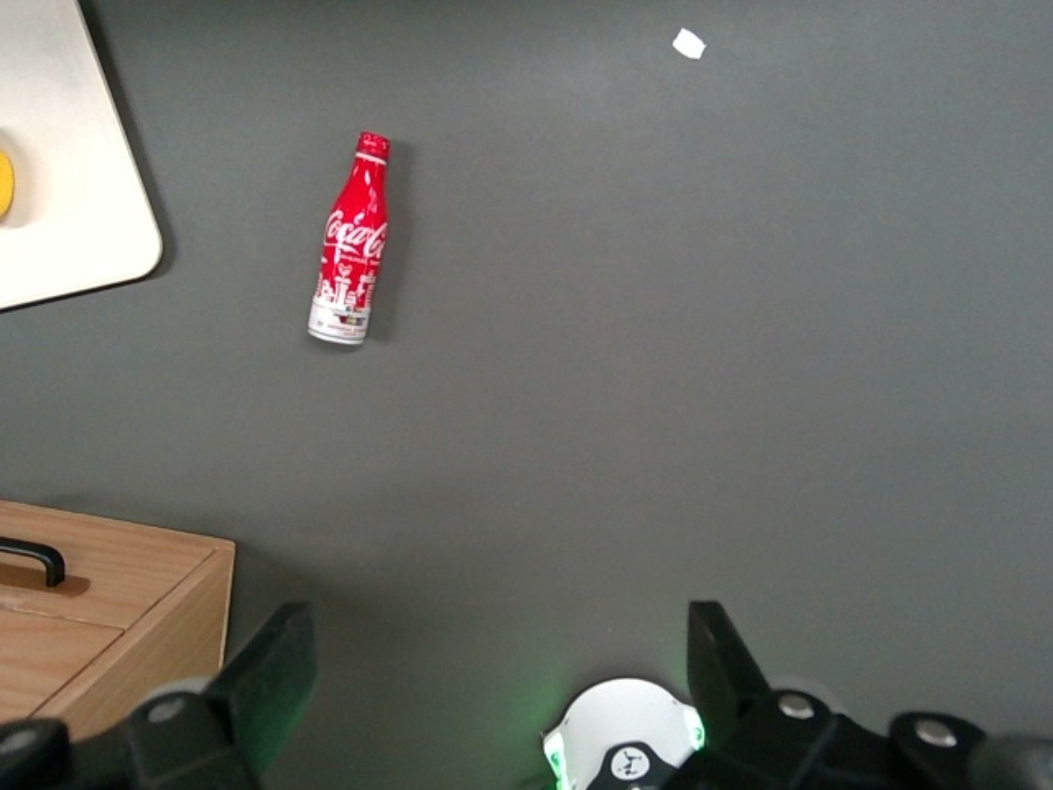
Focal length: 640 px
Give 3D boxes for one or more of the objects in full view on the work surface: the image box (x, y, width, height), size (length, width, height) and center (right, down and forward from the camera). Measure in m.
1. red coca-cola bottle: [308, 132, 82, 212], [0.188, 0.052, 0.043], [-0.156, -0.142, 0.589] m

